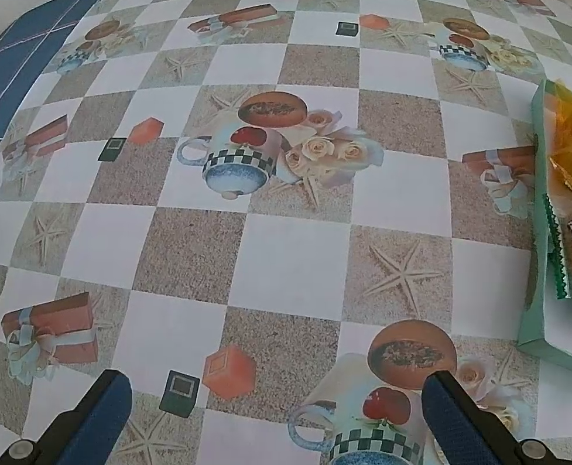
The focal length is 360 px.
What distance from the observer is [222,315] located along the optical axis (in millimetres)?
205

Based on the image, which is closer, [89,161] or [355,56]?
[89,161]

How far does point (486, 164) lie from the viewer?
0.235 meters

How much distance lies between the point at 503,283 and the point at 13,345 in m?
0.350

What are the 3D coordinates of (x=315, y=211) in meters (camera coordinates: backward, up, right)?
(-0.230, 0.014, 0.019)

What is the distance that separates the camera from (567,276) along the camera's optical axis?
0.523ft

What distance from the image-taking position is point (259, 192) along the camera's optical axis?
0.785 ft

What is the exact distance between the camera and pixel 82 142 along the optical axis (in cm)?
28.3

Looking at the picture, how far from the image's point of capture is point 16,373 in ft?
0.637

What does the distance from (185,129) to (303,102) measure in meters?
0.095

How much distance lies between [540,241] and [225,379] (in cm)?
20.8

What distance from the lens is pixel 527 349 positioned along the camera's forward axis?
17.3 cm

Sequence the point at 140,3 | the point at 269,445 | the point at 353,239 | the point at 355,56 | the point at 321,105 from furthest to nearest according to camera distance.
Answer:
the point at 140,3
the point at 355,56
the point at 321,105
the point at 353,239
the point at 269,445

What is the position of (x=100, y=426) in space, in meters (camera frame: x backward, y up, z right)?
(-0.075, -0.050, -0.049)

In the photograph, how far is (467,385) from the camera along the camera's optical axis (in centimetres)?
17.4

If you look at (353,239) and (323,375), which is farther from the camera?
(353,239)

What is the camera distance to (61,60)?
0.358 metres

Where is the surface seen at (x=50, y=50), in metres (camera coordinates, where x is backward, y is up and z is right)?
(-0.380, 0.268, -0.324)

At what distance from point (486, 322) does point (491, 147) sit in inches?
5.37

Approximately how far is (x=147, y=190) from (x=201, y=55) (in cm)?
15.6

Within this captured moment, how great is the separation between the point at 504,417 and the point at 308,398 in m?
0.119

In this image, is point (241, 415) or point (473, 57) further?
point (473, 57)

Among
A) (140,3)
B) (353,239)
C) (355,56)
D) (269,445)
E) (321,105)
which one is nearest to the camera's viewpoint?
(269,445)
